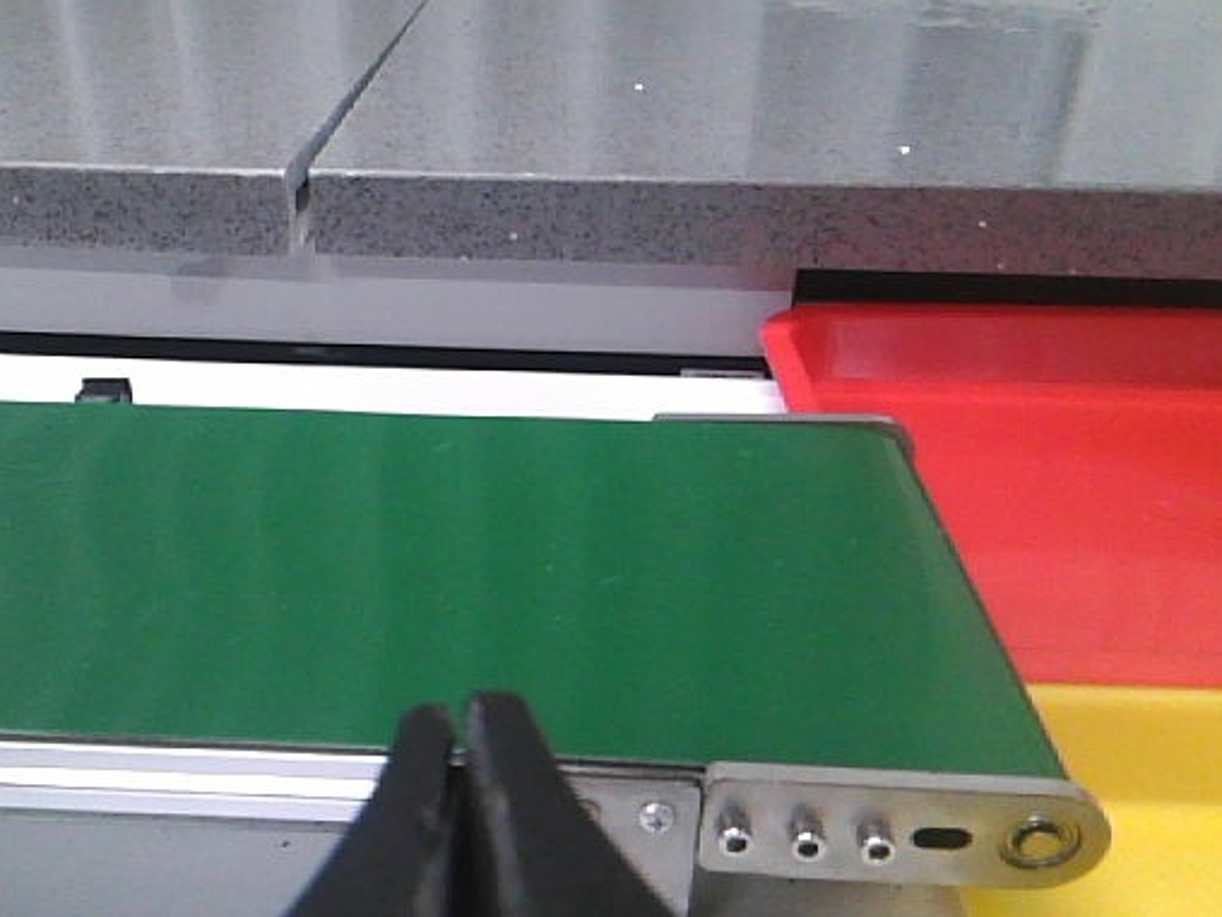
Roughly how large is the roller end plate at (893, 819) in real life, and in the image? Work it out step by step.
True size ≈ 8.1 cm
Opposite edges: (700, 817), (1111, 838)
Apparent size = √((1111 - 700)² + (838 - 817)²) = 412 px
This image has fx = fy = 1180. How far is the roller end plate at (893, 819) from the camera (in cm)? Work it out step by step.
Depth = focal length × true size / apparent size = 1180 × 8.1 / 412 = 23.2 cm
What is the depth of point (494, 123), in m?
0.575
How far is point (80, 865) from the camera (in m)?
0.273
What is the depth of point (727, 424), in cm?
36.9
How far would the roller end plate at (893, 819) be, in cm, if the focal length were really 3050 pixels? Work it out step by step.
Depth = focal length × true size / apparent size = 3050 × 8.1 / 412 = 60.0 cm
